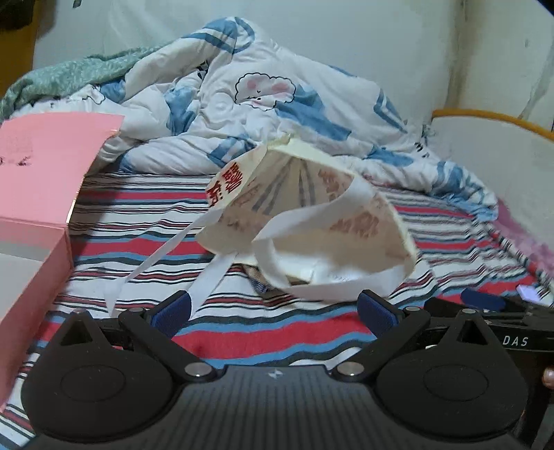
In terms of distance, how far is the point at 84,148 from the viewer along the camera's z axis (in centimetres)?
31.2

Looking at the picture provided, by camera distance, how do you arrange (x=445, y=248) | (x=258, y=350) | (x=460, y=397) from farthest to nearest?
(x=445, y=248) > (x=258, y=350) > (x=460, y=397)

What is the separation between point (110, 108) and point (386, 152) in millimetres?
824

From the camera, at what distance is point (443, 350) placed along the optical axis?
6.1cm

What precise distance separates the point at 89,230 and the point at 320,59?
1.268 metres

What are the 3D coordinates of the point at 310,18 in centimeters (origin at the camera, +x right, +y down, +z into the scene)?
(17.8, -106.4, 96.3)

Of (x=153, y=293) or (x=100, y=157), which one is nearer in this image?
(x=153, y=293)

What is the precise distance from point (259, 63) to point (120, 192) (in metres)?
0.517

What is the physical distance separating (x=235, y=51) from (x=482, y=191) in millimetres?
886

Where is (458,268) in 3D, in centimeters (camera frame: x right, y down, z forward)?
(33.9, 6.6, 38.8)

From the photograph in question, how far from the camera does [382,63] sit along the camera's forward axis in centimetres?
112.1

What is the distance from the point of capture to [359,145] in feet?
2.446

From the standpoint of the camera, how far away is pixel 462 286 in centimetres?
34.0

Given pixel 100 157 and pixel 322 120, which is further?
pixel 322 120

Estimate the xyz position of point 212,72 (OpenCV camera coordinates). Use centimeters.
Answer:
(-17.4, -44.6, 61.5)

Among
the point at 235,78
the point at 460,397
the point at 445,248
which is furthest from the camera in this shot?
the point at 235,78

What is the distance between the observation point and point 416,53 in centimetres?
108.6

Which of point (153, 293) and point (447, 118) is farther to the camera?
point (447, 118)

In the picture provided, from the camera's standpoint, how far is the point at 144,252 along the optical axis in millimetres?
309

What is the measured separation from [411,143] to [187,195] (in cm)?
80.2

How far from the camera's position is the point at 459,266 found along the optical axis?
0.394 m

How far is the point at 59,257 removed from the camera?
0.224 m

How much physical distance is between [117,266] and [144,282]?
0.164ft
